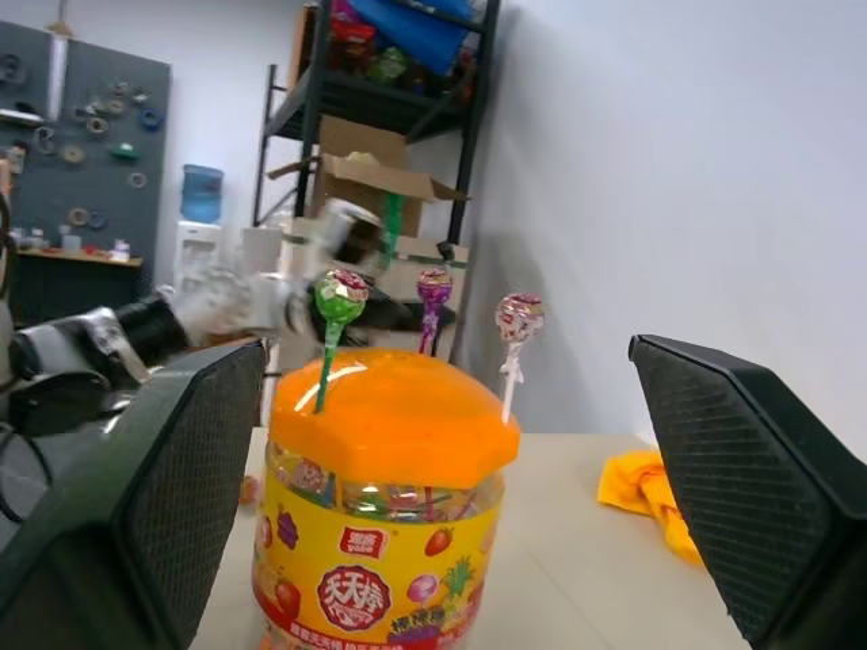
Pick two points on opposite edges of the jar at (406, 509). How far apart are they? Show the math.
True span ≈ 14.0 cm
Edge pixels: (262, 491), (496, 521)
Apparent span = √((496 - 262)² + (521 - 491)²) = 236 px
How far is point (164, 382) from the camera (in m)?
0.07
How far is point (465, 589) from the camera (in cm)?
30.7
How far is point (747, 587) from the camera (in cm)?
6.8
